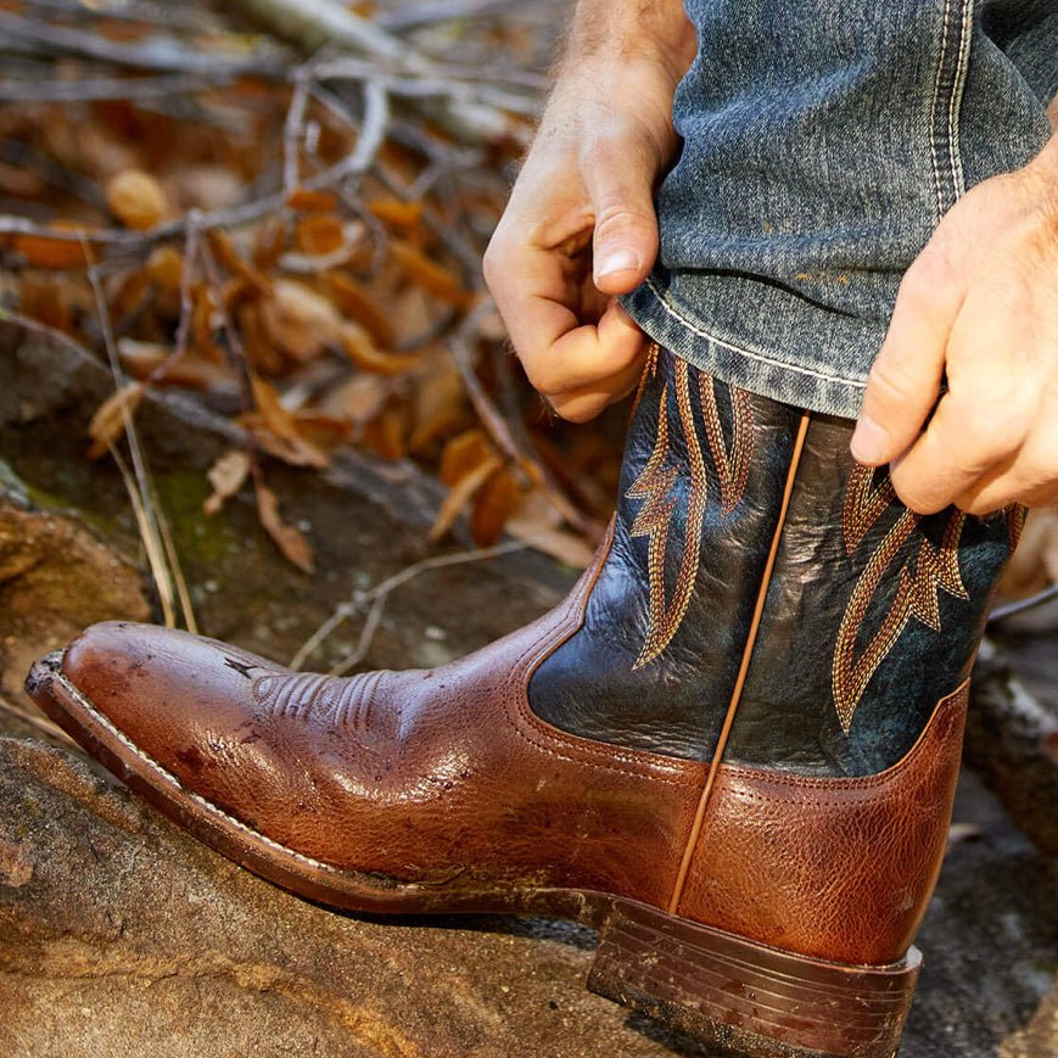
real length of the boot sole at pixel column 631, row 933? Roughly is fine. Reply in plain English.
Roughly 29cm.
real length of the boot heel at pixel column 753, row 994? Roughly is fine. Reply in plain English.
Roughly 10cm.
Depth estimate for the boot sole at pixel column 631, row 933, please. Roughly is fine. Reply in plain English.
I'd say 71cm.
